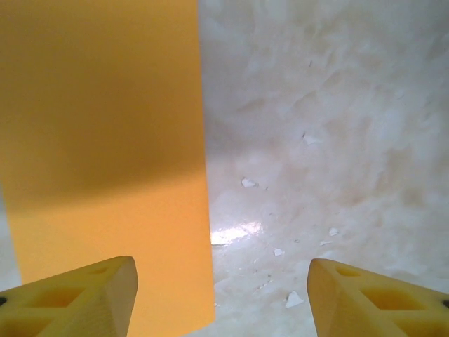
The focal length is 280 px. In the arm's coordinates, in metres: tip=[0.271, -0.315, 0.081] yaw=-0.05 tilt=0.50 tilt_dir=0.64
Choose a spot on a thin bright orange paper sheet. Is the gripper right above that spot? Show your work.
Thin bright orange paper sheet: pixel (103, 168)
Where the gripper would land: (175, 214)
Gap right in the picture: about -0.036 m
Gap up in the picture: about 0.028 m
Picture right, in the arm's axes = (cos(yaw), sin(yaw)) = (cos(-0.05), sin(-0.05)) = (0.999, -0.050)
Picture up, in the arm's axes = (-sin(yaw), cos(yaw)) = (0.050, 0.999)
Move = gap right * picture right + gap up * picture up = -0.036 * (0.999, -0.050) + 0.028 * (0.050, 0.999) = (-0.035, 0.030) m
New position = tip + move = (0.271, -0.315) + (-0.035, 0.030) = (0.236, -0.285) m
Length of the move = sqrt((-0.035)^2 + 0.030^2) = 0.046 m
Lined up (within 0.02 m)? 0.046 >= 0.02, so no
